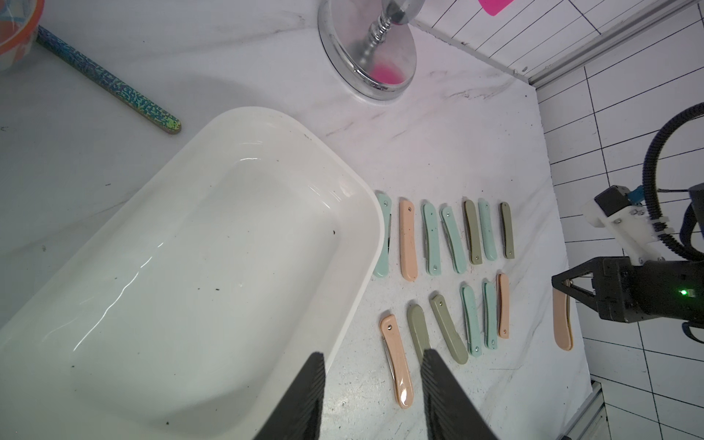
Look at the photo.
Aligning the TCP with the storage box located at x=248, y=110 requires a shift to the left.
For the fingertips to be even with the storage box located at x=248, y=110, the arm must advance 14.2cm.
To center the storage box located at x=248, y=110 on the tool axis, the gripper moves 8.8cm to the left and 7.3cm up.
